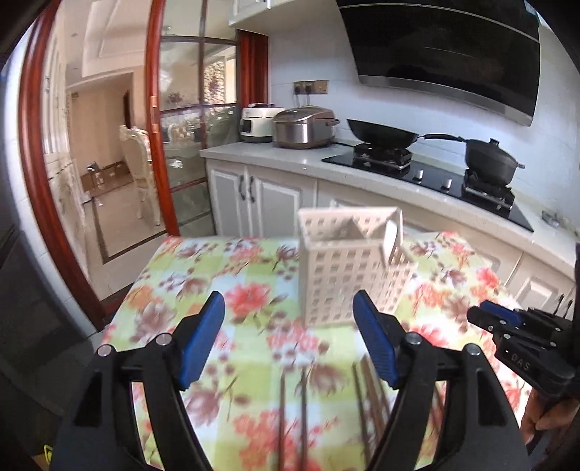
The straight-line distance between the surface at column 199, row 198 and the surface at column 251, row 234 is 569 millimetres.
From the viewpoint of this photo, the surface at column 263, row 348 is 274 millimetres away.
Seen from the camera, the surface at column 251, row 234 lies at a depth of 1194 millimetres.
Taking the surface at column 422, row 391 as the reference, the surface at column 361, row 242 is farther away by 181 millimetres.
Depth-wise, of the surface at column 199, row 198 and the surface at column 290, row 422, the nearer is the surface at column 290, row 422.
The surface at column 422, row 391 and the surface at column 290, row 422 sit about 214 millimetres from each other.
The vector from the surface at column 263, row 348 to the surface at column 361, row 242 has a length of 188 millimetres.
